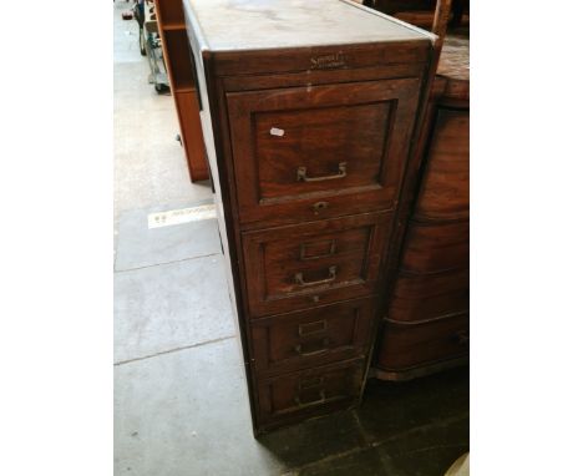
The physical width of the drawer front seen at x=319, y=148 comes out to 0.384 m.
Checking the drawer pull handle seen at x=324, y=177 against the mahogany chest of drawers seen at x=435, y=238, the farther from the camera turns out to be the mahogany chest of drawers.
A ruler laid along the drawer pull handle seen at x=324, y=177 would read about 0.103 m.
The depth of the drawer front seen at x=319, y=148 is 1.033 m.
